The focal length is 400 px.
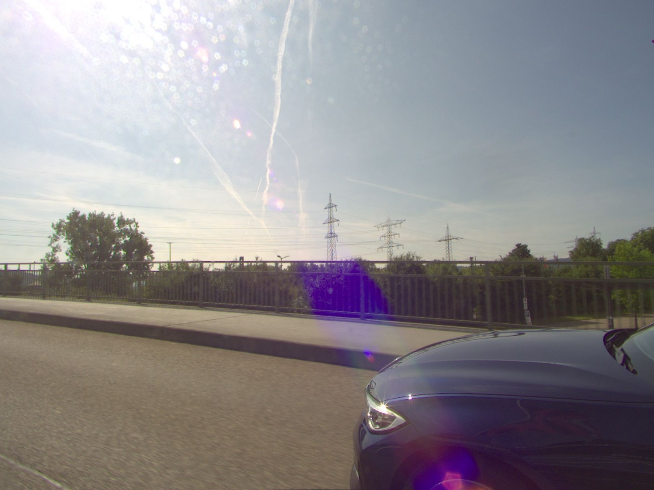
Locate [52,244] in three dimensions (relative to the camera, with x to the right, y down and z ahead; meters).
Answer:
(-44.61, -0.12, 64.32)

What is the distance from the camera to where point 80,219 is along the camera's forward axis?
6245cm

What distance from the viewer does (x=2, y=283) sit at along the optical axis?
15.4 metres

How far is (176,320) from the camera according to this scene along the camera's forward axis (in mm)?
8037

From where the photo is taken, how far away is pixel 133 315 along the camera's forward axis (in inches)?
347

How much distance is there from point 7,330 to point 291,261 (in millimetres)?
6007

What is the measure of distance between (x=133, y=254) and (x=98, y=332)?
212 feet

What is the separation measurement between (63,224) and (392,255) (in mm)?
54698

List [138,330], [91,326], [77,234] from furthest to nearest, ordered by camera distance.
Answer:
[77,234], [91,326], [138,330]

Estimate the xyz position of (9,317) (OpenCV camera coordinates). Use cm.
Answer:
(-766, 167, 946)

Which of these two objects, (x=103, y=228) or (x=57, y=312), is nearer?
(x=57, y=312)

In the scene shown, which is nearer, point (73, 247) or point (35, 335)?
point (35, 335)

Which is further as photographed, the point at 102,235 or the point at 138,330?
the point at 102,235

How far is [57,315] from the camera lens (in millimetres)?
8644

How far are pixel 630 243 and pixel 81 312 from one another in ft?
194

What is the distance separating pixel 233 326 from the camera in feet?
24.0

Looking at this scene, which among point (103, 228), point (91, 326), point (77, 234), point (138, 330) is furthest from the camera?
point (77, 234)

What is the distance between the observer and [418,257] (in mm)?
53553

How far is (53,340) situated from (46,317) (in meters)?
2.17

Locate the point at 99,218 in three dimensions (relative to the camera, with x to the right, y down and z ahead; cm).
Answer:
(-3890, -435, 6786)

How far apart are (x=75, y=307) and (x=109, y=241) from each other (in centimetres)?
5928

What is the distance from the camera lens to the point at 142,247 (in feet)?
220

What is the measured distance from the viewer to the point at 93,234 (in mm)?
61952
